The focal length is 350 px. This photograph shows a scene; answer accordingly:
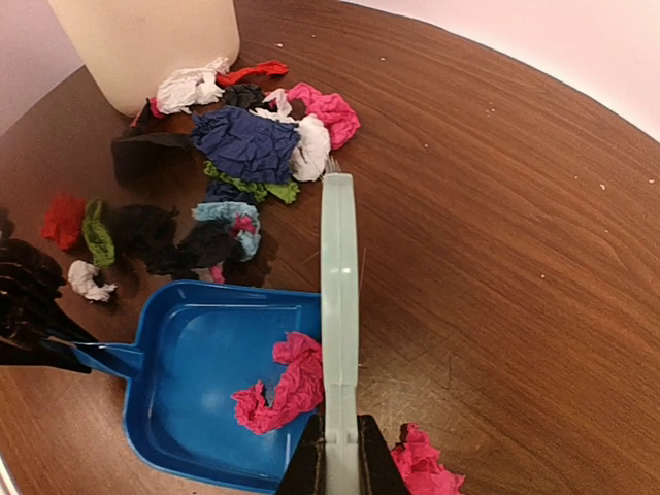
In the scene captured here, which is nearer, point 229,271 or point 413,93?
point 229,271

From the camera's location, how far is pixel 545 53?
0.36 metres

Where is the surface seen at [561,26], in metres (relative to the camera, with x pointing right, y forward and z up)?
(0.288, 0.318, 0.278)

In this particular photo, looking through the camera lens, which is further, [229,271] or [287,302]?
[229,271]

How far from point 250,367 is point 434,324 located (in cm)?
12.0

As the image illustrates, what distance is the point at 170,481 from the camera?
0.17 m

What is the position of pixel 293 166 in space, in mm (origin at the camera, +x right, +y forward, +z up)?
(-33, 277, 64)

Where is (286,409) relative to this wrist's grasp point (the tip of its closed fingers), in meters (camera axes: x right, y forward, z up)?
(-0.029, 0.086, -0.036)

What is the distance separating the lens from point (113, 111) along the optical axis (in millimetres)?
366

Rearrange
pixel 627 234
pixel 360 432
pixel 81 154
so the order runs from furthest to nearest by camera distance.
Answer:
pixel 81 154 → pixel 627 234 → pixel 360 432

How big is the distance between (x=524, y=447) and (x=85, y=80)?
71.6 centimetres

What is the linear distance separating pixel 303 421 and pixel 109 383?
145 mm

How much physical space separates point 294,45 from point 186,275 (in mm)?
337

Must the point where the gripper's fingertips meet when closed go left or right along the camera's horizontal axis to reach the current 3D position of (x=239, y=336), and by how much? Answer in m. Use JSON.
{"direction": "left", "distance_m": 0.062}

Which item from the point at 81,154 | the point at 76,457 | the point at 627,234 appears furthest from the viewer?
the point at 81,154

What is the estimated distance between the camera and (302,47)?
39.9cm

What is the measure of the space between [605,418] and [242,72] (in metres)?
0.47

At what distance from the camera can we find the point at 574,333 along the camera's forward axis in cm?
20.3

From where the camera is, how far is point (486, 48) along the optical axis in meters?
0.39

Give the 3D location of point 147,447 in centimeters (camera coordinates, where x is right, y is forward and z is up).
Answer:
(-10.9, 16.0, -11.7)

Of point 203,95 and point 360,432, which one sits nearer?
point 360,432

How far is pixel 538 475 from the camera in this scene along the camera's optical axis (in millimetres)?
159

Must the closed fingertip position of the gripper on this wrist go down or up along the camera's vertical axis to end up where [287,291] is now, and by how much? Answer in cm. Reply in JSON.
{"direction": "up", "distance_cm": 2.7}

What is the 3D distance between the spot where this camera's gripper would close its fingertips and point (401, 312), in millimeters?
137

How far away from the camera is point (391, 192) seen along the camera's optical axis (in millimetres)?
271

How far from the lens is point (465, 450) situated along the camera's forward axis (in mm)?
175

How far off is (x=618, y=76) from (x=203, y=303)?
0.52m
